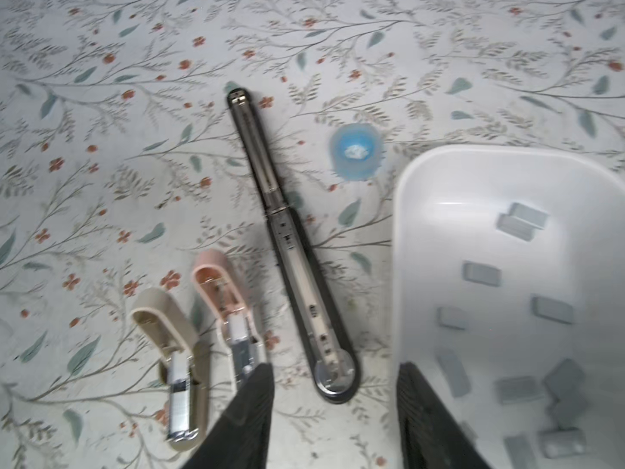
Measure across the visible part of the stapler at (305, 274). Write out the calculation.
Physical span ~ 27.7 cm
Opposite edges: (250, 94), (345, 402)
Span in pixels = sqrt((345 - 250)**2 + (402 - 94)**2) = 322 px
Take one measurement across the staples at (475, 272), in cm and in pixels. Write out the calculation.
Physical span ~ 3.1 cm
Opposite edges: (462, 269), (501, 278)
Span in pixels = sqrt((501 - 462)**2 + (278 - 269)**2) = 40 px
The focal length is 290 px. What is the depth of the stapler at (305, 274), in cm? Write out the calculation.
Depth = focal length * physical span / span in pixels = 290 * 27.7 / 322 = 24.9 cm
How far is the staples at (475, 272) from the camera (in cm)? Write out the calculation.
Depth = focal length * physical span / span in pixels = 290 * 3.1 / 40 = 22.5 cm
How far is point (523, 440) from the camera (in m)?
0.197
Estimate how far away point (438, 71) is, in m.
0.335
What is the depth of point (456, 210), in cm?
26.3
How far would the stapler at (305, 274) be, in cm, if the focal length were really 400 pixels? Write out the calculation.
Depth = focal length * physical span / span in pixels = 400 * 27.7 / 322 = 34.4 cm
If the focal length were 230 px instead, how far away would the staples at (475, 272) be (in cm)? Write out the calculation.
Depth = focal length * physical span / span in pixels = 230 * 3.1 / 40 = 17.8 cm
